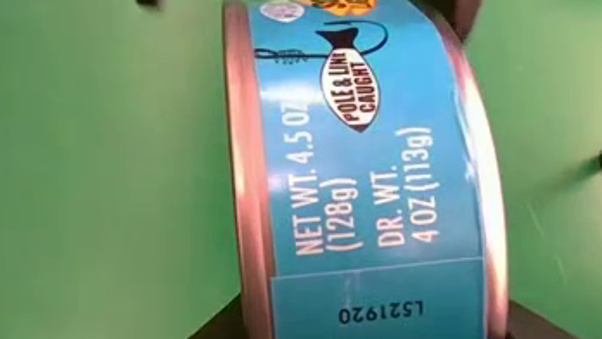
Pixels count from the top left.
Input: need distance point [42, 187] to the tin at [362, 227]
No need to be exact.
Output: 9 in
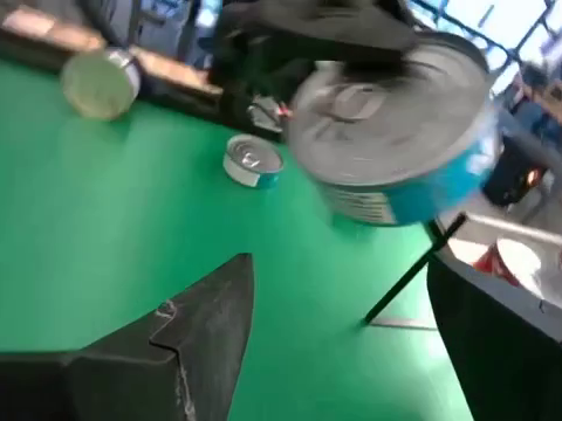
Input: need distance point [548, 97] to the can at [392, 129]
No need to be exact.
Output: 146 in
